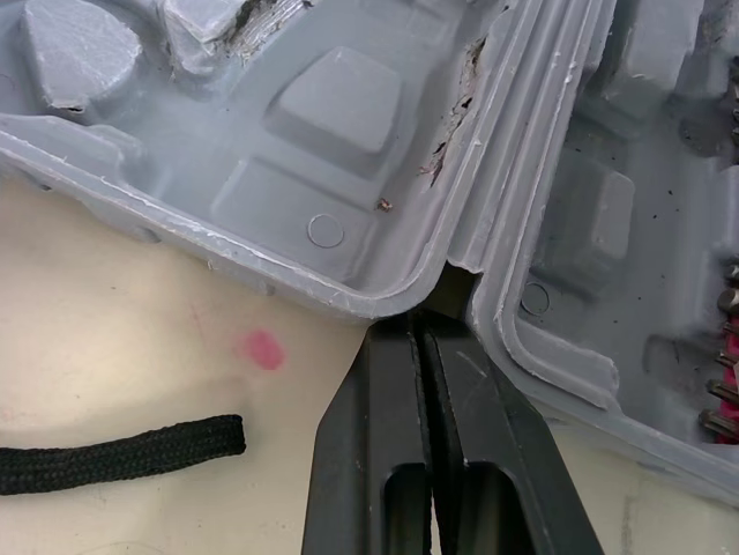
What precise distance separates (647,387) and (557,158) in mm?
58

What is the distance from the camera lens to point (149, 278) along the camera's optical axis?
0.312 ft

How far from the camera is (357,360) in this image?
8.2 centimetres

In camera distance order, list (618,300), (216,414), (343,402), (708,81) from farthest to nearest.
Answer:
1. (708,81)
2. (618,300)
3. (216,414)
4. (343,402)

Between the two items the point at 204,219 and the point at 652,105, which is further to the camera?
the point at 652,105

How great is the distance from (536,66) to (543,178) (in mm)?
30

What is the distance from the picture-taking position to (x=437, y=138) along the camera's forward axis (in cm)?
11.3

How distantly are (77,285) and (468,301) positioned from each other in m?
0.08

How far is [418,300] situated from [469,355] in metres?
0.01

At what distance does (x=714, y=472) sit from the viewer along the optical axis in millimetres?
90

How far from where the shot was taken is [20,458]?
0.265 ft

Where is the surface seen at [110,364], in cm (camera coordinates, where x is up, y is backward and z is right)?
(-1.7, -8.9, -5.2)

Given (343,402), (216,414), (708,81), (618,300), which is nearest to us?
(343,402)

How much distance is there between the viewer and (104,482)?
8.4cm

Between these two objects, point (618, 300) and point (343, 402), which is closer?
point (343, 402)

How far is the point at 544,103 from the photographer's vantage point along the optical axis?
0.10 metres

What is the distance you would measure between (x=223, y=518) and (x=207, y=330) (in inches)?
1.44

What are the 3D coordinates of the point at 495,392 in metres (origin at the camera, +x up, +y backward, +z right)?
(-0.017, -0.067, 0.018)

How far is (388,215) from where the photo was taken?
10.7 centimetres

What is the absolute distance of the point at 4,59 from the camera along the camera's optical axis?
0.09 meters

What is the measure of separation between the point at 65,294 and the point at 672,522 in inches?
5.58

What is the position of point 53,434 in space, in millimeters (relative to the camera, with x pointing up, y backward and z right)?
(-29, -84, -60)

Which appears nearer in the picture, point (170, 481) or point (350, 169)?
point (170, 481)
